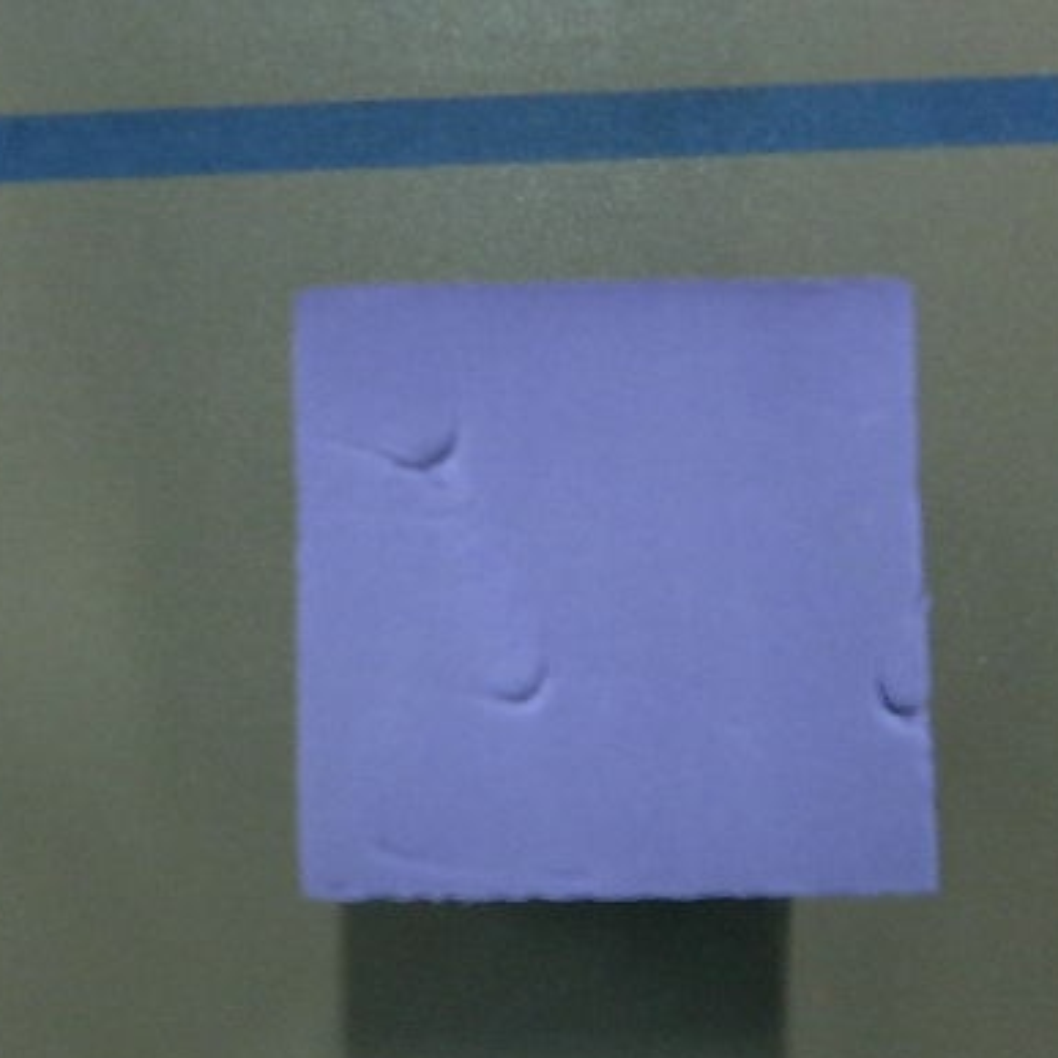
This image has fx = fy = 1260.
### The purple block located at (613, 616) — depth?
~0.122m

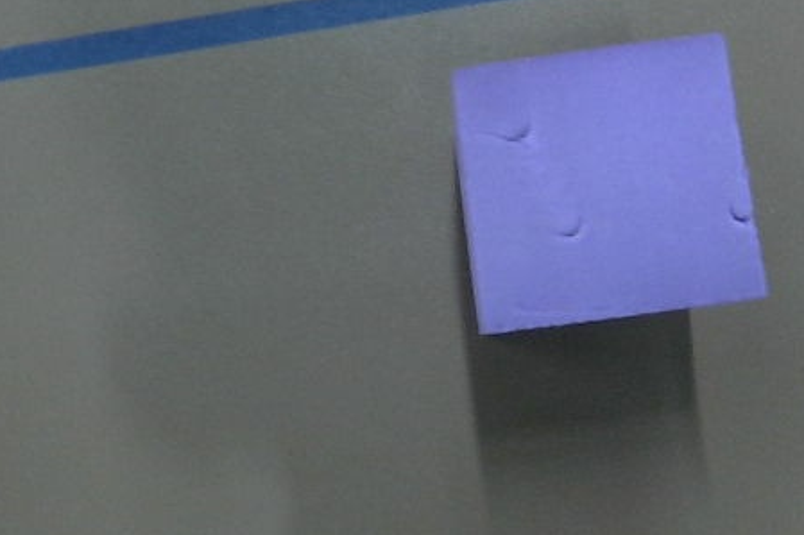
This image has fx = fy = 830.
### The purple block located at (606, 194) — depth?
~0.180m

